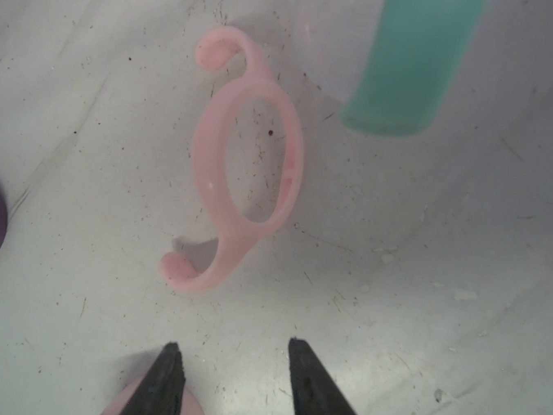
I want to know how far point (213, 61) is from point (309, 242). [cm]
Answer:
Approximately 11.6 cm
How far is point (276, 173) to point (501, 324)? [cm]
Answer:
Approximately 12.6 cm
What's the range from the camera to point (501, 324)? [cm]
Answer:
Approximately 14.8 cm
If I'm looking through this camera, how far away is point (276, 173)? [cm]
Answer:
Approximately 16.3 cm
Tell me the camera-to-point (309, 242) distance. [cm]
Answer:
Approximately 15.9 cm
